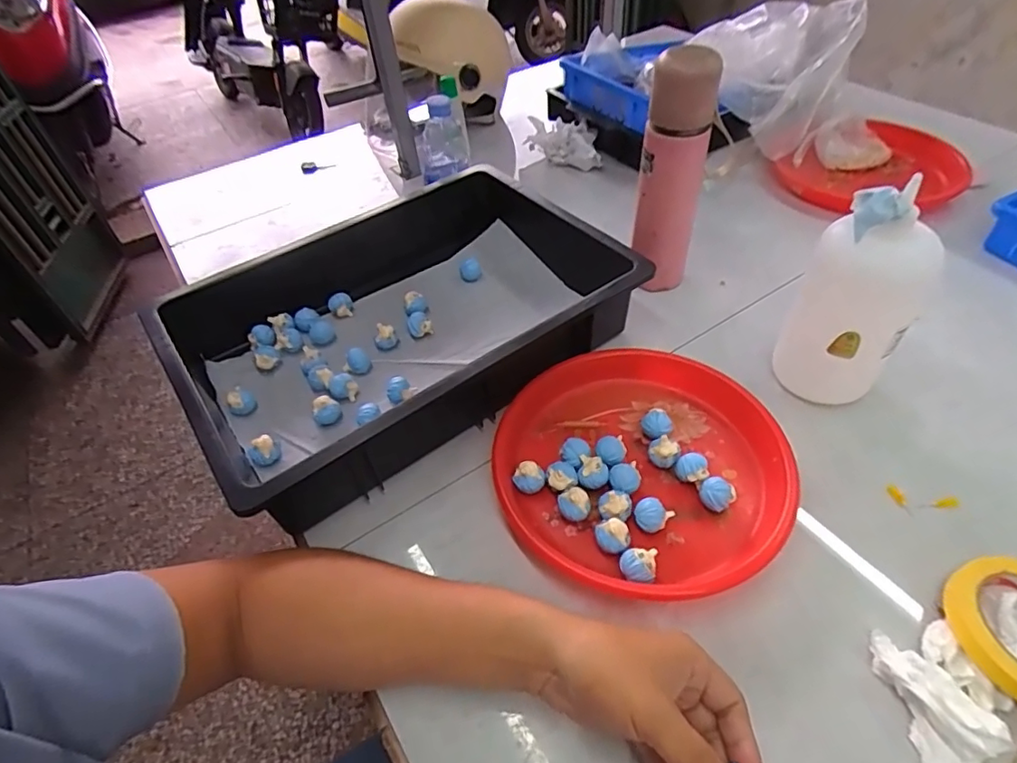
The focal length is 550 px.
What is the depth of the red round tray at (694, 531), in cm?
50.6
